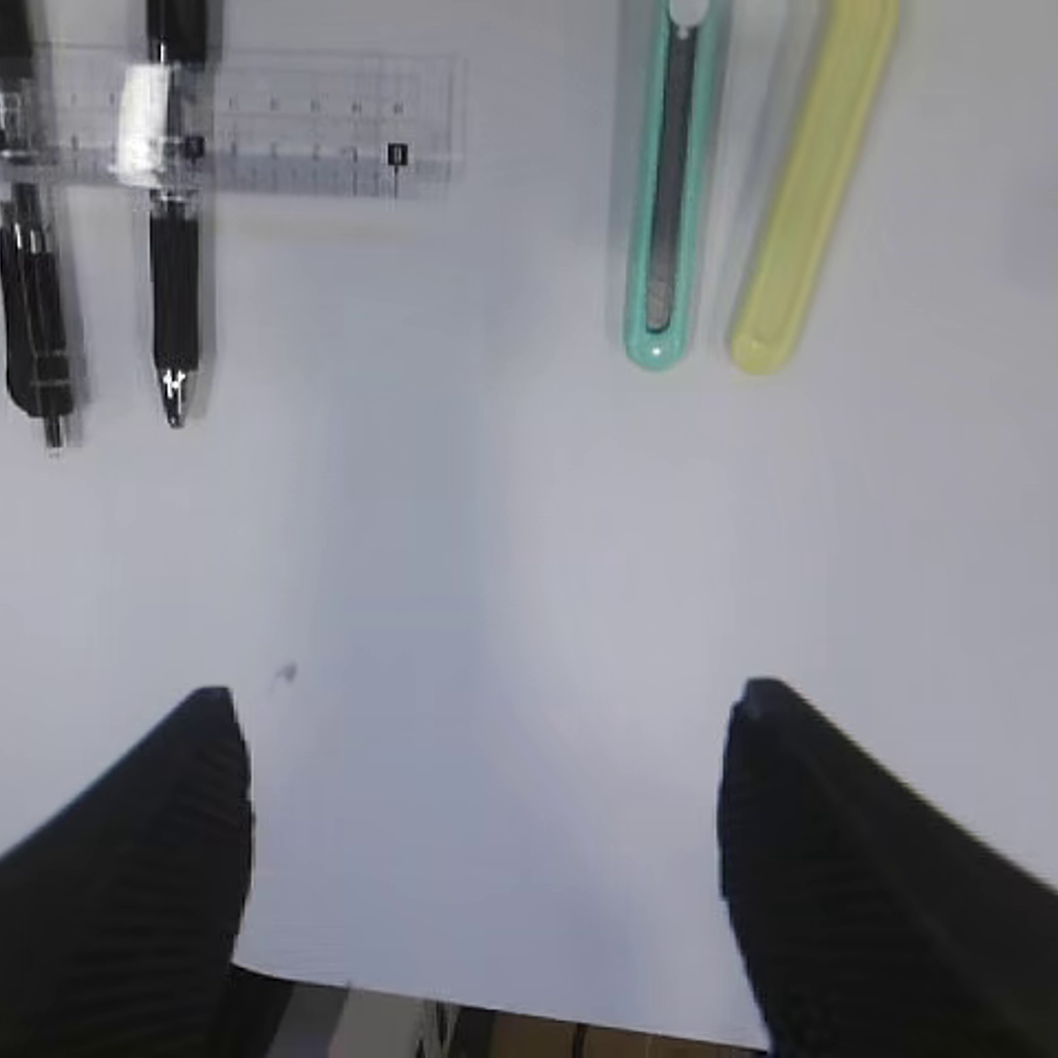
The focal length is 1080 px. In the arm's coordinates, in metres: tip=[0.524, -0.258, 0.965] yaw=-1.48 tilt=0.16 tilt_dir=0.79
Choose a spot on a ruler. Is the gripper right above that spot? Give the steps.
Ruler: at (122, 120)
Spot straight below the gripper: (535, 393)
Error right in the image ~ -0.105 m
Error up in the image ~ 0.067 m
Image right, in the arm's axes = (cos(yaw), sin(yaw)) = (cos(-1.48), sin(-1.48)) = (0.091, -0.996)
Image up, in the arm's axes = (-sin(yaw), cos(yaw)) = (0.996, 0.091)
Move = error right * image right + error up * image up = -0.105 * (0.091, -0.996) + 0.067 * (0.996, 0.091) = (0.057, 0.111) m
Goal = tip + move = (0.524, -0.258) + (0.057, 0.111) = (0.581, -0.147) m
Length of the move = sqrt(0.057**2 + 0.111**2) = 0.125 m
Lined up (within 0.02 m)? 0.125 >= 0.02, so no
